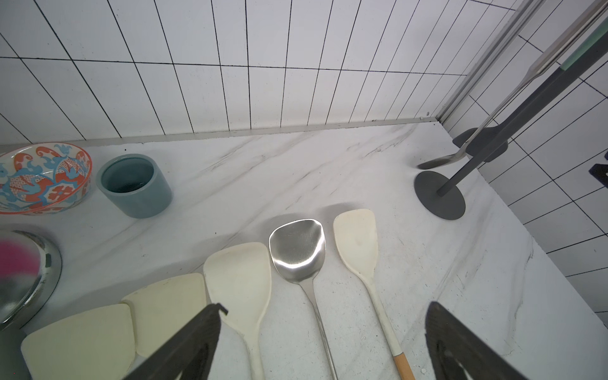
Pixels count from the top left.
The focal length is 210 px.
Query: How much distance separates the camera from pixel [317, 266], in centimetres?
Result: 37cm, roughly.
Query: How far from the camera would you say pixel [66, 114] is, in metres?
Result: The camera is 0.38m from pixel [66, 114].
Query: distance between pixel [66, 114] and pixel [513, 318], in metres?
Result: 0.90m
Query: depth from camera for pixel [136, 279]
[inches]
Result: That's 12in.
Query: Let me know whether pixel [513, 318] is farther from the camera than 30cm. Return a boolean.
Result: True
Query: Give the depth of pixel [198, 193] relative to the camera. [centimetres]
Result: Approximately 40cm.
